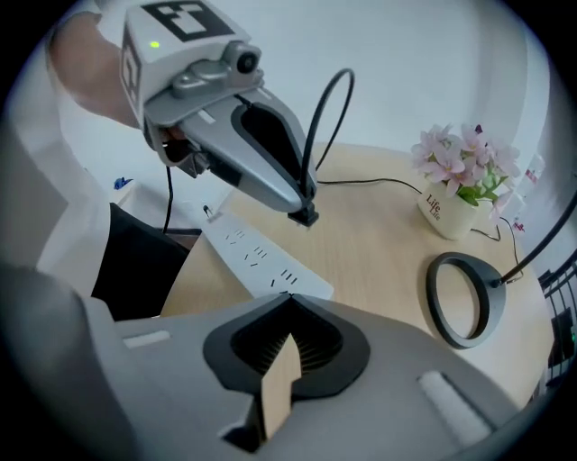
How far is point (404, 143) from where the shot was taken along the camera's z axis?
0.439 meters

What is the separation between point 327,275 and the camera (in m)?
0.158

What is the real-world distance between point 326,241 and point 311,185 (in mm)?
97

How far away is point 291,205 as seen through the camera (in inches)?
4.10

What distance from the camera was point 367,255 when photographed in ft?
0.556

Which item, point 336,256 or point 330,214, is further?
point 330,214

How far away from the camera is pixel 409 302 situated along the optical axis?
0.393 ft

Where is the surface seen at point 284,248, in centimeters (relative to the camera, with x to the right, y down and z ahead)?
(-0.8, 2.8, 18.9)

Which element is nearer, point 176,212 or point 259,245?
point 259,245

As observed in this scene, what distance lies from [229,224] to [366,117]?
630 mm

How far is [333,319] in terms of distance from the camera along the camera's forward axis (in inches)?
2.75

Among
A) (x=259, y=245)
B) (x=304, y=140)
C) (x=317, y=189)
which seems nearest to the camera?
(x=304, y=140)

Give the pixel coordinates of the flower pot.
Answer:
[445, 213]

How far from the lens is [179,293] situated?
0.147 metres

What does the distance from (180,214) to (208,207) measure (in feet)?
1.314

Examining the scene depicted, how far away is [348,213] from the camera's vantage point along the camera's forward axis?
22.5 centimetres

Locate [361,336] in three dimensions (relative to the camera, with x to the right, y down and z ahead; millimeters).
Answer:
(35, 54, 53)

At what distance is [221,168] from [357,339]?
13.2 cm
